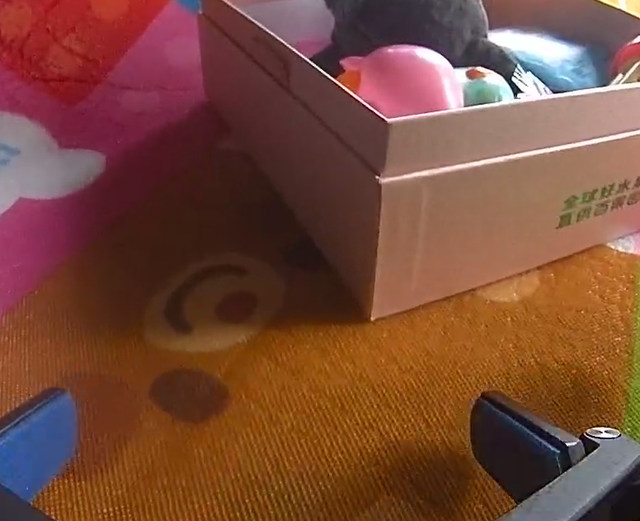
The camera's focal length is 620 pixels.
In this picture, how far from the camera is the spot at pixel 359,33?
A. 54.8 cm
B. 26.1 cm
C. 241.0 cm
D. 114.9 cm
B

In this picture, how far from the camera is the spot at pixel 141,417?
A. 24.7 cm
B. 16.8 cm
B

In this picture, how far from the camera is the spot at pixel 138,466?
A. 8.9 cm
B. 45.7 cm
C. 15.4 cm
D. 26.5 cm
C

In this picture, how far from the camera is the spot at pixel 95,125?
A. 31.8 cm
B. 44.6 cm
A

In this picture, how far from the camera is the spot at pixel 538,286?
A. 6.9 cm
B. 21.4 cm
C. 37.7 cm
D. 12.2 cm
B

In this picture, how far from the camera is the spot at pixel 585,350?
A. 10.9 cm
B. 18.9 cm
B

